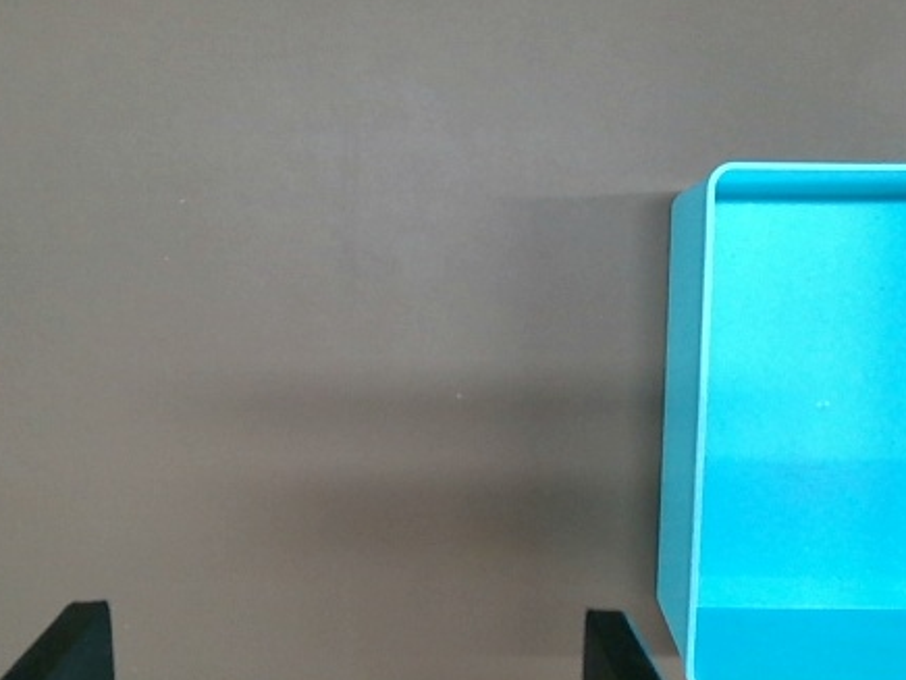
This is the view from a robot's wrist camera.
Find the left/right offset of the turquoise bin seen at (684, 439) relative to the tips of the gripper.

7.4 in to the right.

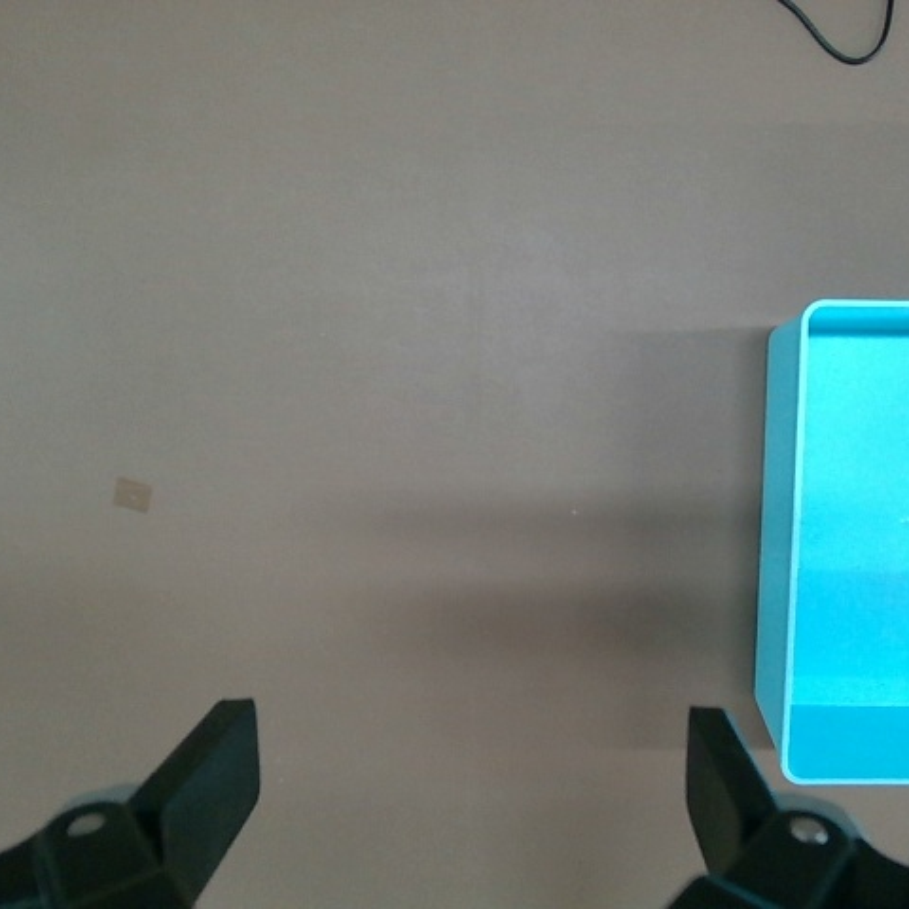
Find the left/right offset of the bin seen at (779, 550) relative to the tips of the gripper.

7.5 in to the right.

